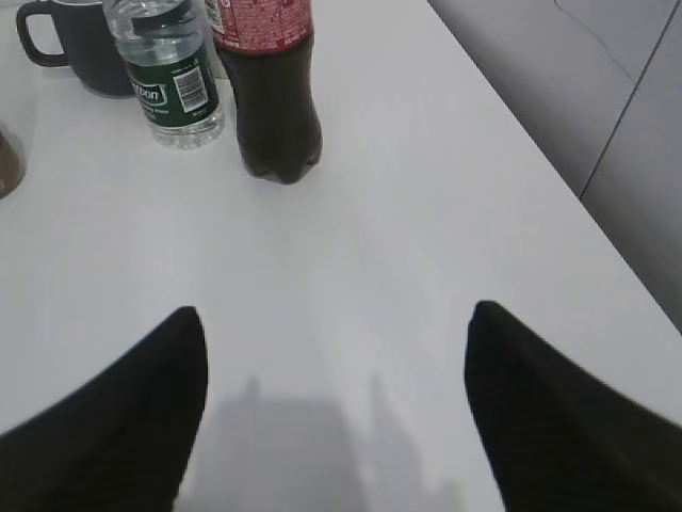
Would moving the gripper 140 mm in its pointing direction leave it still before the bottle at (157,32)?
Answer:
Yes.
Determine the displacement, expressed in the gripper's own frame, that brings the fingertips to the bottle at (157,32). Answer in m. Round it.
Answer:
Shift 0.10 m left, 0.06 m up and 0.22 m forward.
